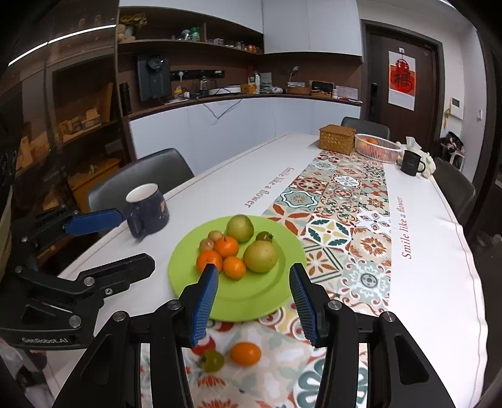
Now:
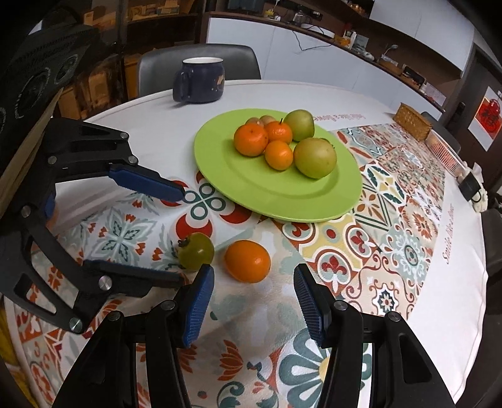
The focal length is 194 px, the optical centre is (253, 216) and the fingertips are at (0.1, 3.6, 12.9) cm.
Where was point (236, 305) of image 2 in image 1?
[252, 380]
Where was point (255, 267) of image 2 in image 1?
[252, 355]
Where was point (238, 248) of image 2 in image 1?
[236, 349]
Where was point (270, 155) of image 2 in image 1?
[228, 270]
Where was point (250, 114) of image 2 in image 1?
[199, 234]
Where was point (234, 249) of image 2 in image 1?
[234, 350]
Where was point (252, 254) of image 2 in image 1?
[246, 349]
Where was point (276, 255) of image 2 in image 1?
[263, 339]
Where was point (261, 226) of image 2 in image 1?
[245, 325]
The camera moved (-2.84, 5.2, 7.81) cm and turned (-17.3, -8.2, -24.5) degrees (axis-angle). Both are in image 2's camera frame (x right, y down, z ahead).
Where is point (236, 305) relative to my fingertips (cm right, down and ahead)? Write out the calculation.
In image 1: (252, 380)
Lens distortion: too large to triangulate
Depth ~ 13.7 cm
Right of the camera ~ -1.3 cm
Down from the camera ~ 6.8 cm
From the fingertips = (right, down, depth) - fingertips = (-1.3, 6.8, 13.7) - (0.1, 3.6, 12.9) = (-1.4, 3.2, 0.8) cm
Between the fingers? no
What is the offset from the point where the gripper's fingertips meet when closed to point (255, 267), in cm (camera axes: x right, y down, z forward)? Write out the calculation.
In image 1: (252, 355)
Lens distortion: too large to triangulate
Depth ~ 13.2 cm
Right of the camera = (x - centre x) * depth / focal length = (255 - 253) * 13.2 / 194 = 0.1 cm
Down from the camera = (y - centre y) * depth / focal length = (267 - 216) * 13.2 / 194 = 3.5 cm
From the fingertips = (right, down, depth) - fingertips = (0.1, 3.5, 13.2) - (0.1, 3.6, 12.9) = (0.0, -0.1, 0.3) cm
Between the fingers? yes
